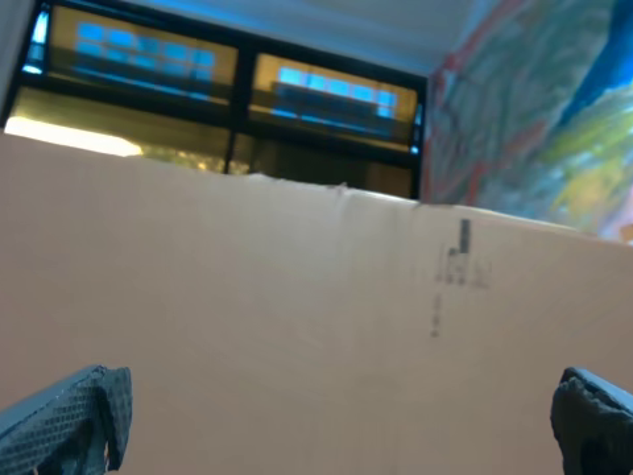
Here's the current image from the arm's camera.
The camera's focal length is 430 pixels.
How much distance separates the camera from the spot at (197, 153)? 226.6 centimeters
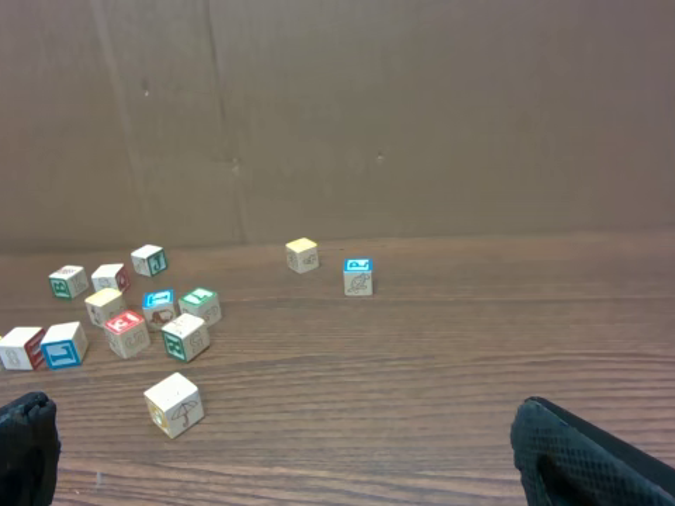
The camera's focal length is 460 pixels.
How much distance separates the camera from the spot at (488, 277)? 51.8 centimeters
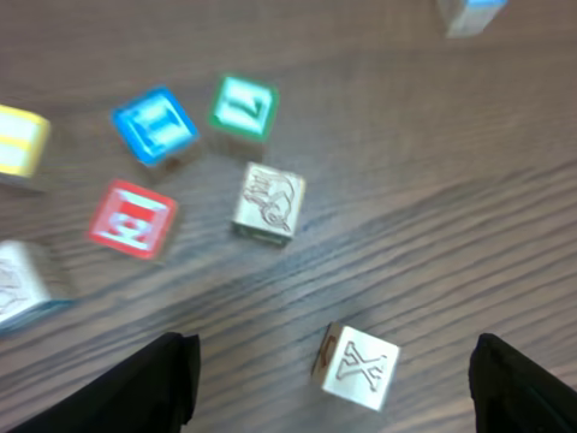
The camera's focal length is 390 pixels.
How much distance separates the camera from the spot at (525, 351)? 21.9 centimeters
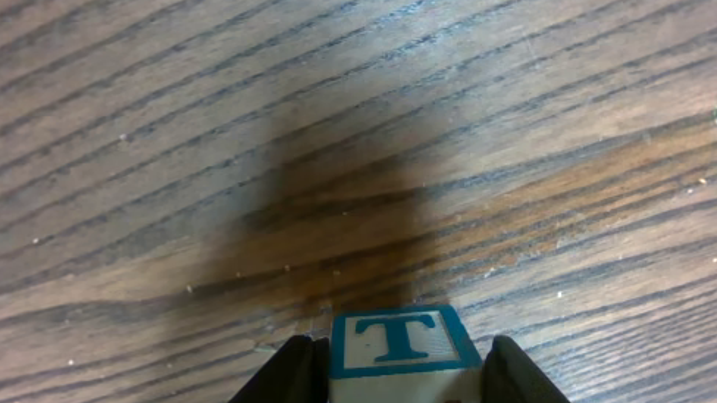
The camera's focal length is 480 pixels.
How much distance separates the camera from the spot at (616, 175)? 11.2 centimeters
